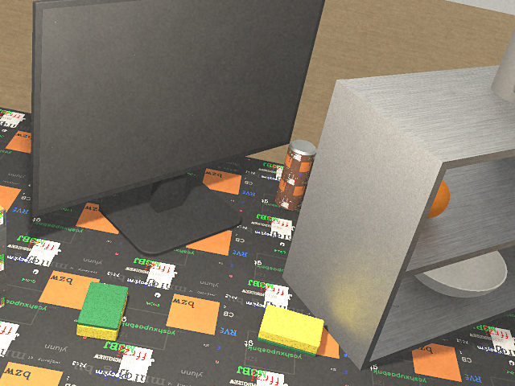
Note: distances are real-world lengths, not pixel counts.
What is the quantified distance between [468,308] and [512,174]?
25.0cm

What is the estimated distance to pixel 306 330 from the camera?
1.064 metres

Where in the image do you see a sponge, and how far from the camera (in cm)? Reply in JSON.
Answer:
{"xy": [291, 330], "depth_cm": 105.6}

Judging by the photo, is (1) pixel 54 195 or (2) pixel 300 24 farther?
(2) pixel 300 24

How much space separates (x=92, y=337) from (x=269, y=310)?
0.269 m

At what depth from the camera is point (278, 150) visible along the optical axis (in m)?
2.899

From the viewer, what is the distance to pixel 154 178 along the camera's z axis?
3.908 feet

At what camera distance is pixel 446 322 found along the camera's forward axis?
115.9 centimetres

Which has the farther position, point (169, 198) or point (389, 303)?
point (169, 198)

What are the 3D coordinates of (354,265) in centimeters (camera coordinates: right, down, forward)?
(14.1, 10.6, 102.3)

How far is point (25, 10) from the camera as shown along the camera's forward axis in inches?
141.42

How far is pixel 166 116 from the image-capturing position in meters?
1.128

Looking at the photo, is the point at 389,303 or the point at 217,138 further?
the point at 217,138

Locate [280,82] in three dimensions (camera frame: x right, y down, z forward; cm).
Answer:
(4.1, -20.0, 127.3)

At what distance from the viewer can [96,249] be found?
1.162m

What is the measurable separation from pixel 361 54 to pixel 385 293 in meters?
3.169

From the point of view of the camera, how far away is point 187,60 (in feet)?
3.588

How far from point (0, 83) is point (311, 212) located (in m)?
2.214
